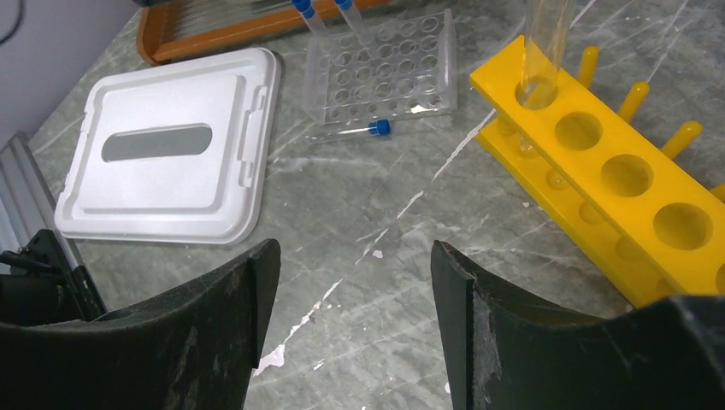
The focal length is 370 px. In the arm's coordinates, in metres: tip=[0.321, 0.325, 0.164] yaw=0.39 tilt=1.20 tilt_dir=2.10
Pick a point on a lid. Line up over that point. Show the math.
Lid: pixel (164, 179)
Spot straight below the gripper: (429, 284)
Gap right in the picture: about -0.278 m
Gap up in the picture: about 0.118 m
Picture right, in the arm's axes = (cos(yaw), sin(yaw)) = (cos(0.39), sin(0.39)) = (0.925, 0.380)
Picture up, in the arm's axes = (-sin(yaw), cos(yaw)) = (-0.380, 0.925)
Move = gap right * picture right + gap up * picture up = -0.278 * (0.925, 0.380) + 0.118 * (-0.380, 0.925) = (-0.302, 0.004) m
Target = tip + move = (0.321, 0.325) + (-0.302, 0.004) = (0.019, 0.329) m
Length of the move = sqrt((-0.302)^2 + 0.004^2) = 0.302 m
Lined up already (within 0.02 m)? 0.302 >= 0.02, so no
